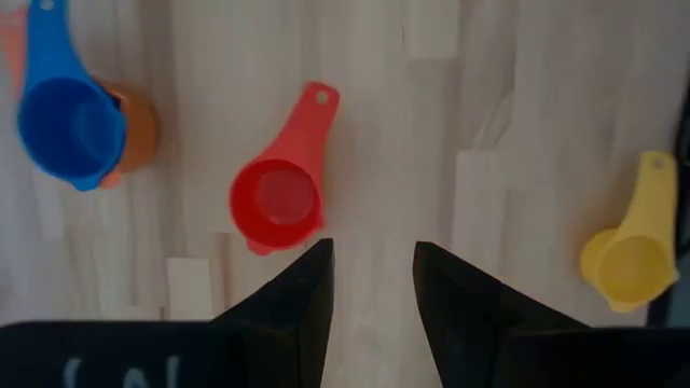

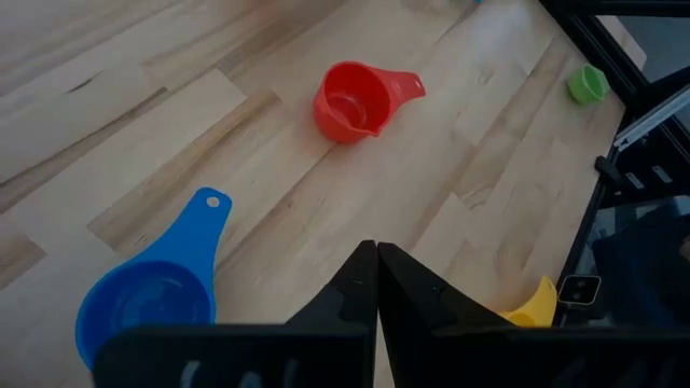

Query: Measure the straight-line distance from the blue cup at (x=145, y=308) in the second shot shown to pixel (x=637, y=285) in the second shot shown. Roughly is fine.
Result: Roughly 128 cm in a straight line.
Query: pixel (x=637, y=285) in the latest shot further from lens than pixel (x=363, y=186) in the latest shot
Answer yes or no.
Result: Yes.
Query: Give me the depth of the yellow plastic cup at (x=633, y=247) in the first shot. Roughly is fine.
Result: Its depth is about 31 cm.
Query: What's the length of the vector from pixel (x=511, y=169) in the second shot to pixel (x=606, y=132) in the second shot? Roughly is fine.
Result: They're about 27 cm apart.
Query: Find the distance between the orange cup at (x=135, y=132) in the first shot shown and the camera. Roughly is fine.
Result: It's 28 cm away.
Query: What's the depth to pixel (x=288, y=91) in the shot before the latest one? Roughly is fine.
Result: That's 31 cm.
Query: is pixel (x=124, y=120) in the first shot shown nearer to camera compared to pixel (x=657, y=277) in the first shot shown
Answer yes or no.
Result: Yes.
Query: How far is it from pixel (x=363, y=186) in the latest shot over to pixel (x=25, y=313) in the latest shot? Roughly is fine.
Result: About 29 cm.
